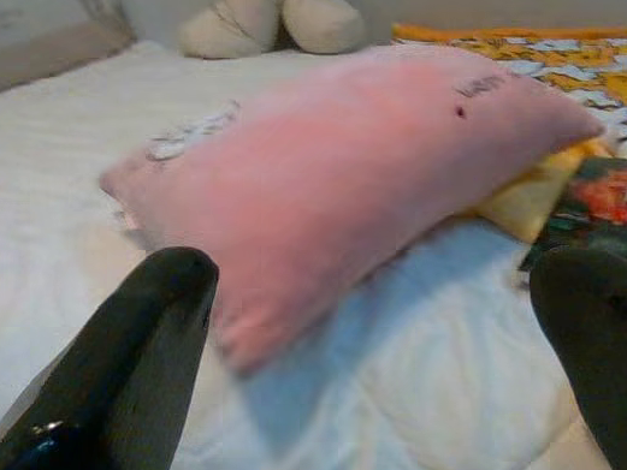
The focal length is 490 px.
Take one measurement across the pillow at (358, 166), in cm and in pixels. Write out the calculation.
Actual span ~ 16.1 cm
Endpoints: (298, 78), (410, 242)
Span in pixels = sqrt((410 - 298)**2 + (242 - 78)**2) = 199 px
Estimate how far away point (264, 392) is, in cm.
32.4
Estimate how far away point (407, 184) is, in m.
0.333
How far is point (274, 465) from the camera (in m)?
0.298
